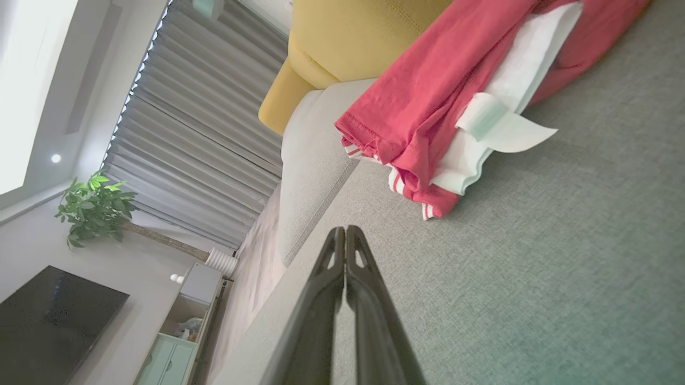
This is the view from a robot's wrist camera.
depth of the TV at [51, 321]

6.2ft

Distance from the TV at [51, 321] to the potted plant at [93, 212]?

3.8ft

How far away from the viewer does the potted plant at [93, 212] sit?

8.6ft

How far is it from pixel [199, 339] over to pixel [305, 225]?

7.5ft

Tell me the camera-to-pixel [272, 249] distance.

7.3ft

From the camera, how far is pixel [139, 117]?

10.3ft

